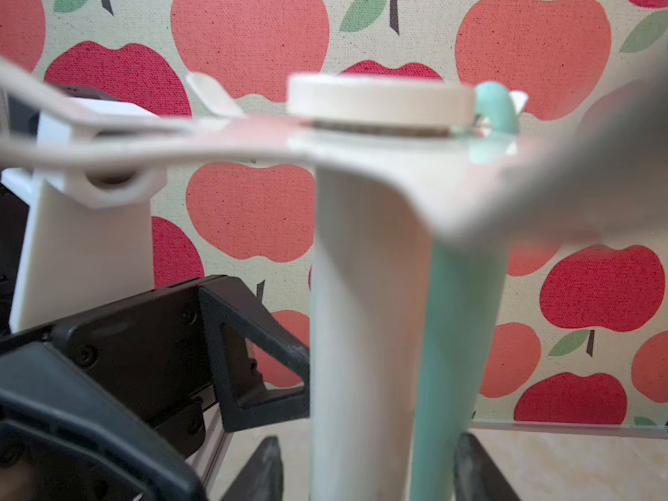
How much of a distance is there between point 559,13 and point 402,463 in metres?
0.53

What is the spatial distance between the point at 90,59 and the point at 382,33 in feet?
1.19

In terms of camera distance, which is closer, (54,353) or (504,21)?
(54,353)

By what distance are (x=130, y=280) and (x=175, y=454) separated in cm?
7.5

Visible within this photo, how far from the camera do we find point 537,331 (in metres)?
0.56

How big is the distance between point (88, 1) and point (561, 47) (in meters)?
0.57

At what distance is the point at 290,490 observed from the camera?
0.46 metres

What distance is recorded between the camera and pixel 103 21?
0.48 meters

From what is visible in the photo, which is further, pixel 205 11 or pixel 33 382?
pixel 205 11

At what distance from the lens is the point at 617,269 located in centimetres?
52.3

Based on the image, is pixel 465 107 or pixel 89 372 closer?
pixel 465 107

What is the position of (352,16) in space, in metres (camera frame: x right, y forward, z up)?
(0.025, 0.445, 0.259)

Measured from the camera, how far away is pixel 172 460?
0.10 meters

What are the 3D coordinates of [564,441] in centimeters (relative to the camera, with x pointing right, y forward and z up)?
(33.0, 52.1, -25.3)

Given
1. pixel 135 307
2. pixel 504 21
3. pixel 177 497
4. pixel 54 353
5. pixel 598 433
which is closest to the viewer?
pixel 177 497

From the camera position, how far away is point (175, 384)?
0.521 ft

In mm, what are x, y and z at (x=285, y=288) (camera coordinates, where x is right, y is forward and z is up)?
(-67, 569, -51)

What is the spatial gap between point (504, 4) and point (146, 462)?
1.707 feet

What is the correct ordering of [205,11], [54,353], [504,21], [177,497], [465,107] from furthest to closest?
[205,11]
[504,21]
[54,353]
[177,497]
[465,107]

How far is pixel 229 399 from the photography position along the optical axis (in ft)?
0.52

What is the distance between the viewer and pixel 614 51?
43.3 centimetres

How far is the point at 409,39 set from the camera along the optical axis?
447 millimetres

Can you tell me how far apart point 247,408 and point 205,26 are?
0.46 metres
